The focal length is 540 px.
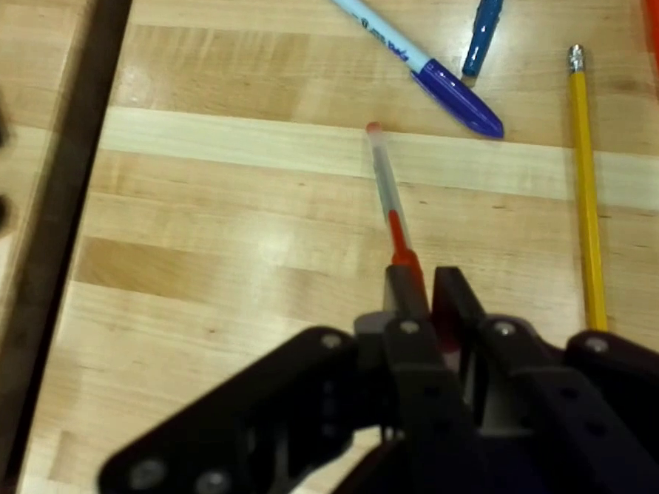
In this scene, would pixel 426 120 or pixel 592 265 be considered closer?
pixel 592 265

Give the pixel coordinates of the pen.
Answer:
(388, 189)

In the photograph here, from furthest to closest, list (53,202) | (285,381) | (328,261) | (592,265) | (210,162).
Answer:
(53,202)
(210,162)
(328,261)
(592,265)
(285,381)

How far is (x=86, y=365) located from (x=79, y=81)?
0.17 metres

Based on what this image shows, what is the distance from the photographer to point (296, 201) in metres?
0.29

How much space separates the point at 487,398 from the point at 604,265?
0.17 m

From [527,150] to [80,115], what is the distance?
26.4 cm

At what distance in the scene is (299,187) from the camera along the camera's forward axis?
294mm

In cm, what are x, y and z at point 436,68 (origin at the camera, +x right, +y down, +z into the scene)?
(5.4, -9.1, 27.7)

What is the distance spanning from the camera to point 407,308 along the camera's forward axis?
0.14 m

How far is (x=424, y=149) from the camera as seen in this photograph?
28.4 centimetres

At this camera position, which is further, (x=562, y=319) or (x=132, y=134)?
(x=132, y=134)

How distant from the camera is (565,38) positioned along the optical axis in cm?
27.9

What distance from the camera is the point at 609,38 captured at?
10.80 inches

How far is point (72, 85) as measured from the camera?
33.0 cm

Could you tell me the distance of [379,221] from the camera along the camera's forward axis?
0.28 meters

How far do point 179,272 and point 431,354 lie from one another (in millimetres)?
214

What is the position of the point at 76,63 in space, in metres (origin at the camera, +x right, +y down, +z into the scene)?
(-0.154, -0.112, 0.331)
